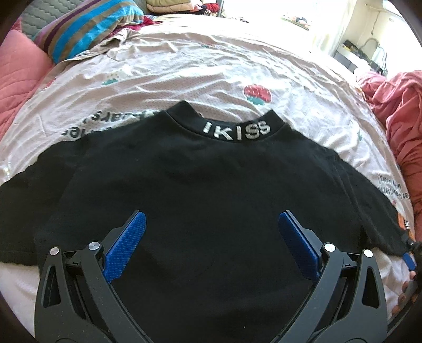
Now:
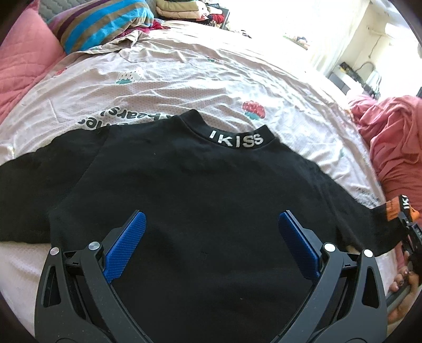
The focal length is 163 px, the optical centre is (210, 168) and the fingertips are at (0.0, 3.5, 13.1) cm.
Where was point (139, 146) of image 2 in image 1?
[120, 153]
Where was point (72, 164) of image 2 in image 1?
[55, 181]
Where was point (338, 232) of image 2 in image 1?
[363, 232]
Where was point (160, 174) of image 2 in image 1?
[144, 184]
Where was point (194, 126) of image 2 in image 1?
[184, 120]
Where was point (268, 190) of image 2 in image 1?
[279, 191]
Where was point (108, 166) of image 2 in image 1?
[88, 180]
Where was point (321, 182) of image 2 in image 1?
[341, 173]
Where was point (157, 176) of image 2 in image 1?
[141, 188]
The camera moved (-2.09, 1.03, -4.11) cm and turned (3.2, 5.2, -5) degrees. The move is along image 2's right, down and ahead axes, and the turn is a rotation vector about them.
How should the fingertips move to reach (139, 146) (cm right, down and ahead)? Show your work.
In image 1: (120, 153)
Lens distortion: too large to triangulate
Depth: about 19.2 cm
Right of the camera: about -9.1 cm
Down from the camera: about -2.8 cm
From the fingertips = (right, down, depth) - fingertips = (-9.1, -2.8, 19.2) - (0.0, 3.5, 13.1) = (-9.1, -6.3, 6.1) cm
Is that point where the fingertips would close? no
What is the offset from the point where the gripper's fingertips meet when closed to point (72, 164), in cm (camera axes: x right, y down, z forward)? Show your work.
In image 1: (55, 181)
Lens distortion: too large to triangulate
Depth: about 14.4 cm
Right of the camera: about -16.7 cm
Down from the camera: about -0.5 cm
From the fingertips = (right, down, depth) - fingertips = (-16.7, -0.5, 14.4) - (0.0, 3.5, 13.1) = (-16.7, -4.0, 1.3) cm
Is that point where the fingertips would close? no
